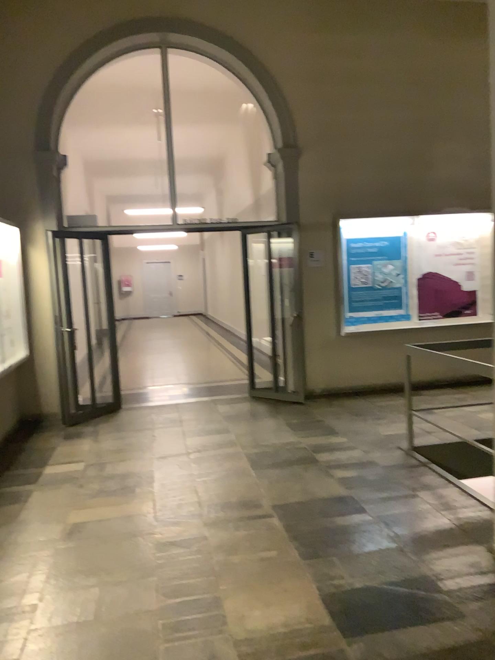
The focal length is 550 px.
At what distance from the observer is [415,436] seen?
4867 mm

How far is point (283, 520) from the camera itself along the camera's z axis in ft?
11.3

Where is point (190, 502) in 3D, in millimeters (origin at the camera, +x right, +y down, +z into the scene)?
(-384, 1242, 3793)

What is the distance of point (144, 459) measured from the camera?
15.5 feet

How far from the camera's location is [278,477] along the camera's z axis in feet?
13.8

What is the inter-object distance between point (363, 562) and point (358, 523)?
17.8 inches

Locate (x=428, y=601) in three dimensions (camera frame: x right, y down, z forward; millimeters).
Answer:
(845, 1293, 2557)

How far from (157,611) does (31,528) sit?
1.33 m

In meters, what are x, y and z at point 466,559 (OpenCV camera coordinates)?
(1.16, 1.25, 2.90)

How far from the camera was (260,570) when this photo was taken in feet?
9.50

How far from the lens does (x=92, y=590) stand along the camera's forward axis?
2.79 metres

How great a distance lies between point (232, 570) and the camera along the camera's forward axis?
2.91m

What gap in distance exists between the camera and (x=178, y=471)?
439 cm

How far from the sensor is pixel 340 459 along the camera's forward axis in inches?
178
